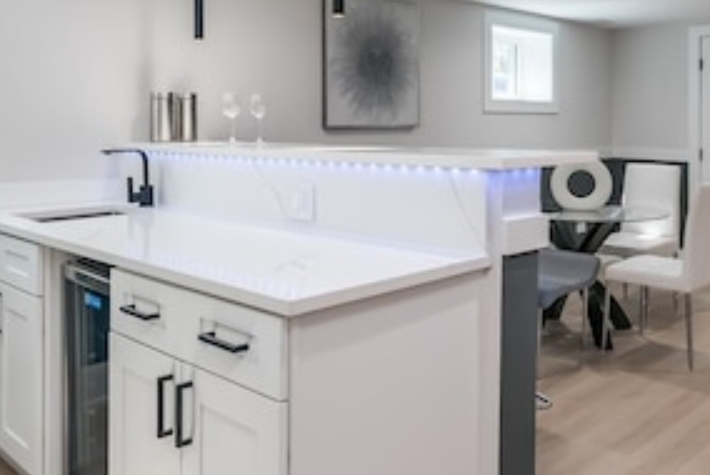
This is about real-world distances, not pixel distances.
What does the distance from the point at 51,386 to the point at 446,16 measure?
3652 mm

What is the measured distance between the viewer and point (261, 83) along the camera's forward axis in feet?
13.5

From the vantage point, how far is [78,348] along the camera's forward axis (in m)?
2.54

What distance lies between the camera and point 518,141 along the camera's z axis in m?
5.90

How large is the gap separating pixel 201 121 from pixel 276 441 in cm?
262

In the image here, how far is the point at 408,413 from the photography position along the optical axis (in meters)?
1.80

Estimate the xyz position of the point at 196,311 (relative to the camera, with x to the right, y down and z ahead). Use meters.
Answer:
(-0.37, 0.16, 1.82)

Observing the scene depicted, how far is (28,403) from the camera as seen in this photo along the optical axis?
2.69 meters

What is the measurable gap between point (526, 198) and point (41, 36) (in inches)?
95.8

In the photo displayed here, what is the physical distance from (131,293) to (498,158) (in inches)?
41.8

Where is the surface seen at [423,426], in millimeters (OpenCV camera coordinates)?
(174, 444, 1843)

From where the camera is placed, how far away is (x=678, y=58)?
20.4 ft

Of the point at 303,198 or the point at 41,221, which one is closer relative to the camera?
the point at 303,198

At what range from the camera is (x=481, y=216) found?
1925mm

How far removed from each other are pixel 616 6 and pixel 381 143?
7.36 ft

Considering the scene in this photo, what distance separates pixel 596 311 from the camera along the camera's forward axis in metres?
4.31

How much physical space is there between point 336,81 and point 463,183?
2.69m

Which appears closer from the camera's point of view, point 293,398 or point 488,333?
point 293,398

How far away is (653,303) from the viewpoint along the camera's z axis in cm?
522

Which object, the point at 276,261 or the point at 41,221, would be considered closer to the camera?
the point at 276,261

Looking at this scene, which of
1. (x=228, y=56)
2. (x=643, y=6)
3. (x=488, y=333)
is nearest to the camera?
(x=488, y=333)

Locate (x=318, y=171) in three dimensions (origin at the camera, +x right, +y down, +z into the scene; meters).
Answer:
(-0.11, -0.23, 2.41)

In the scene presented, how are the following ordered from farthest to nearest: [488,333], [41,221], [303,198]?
[41,221] → [303,198] → [488,333]
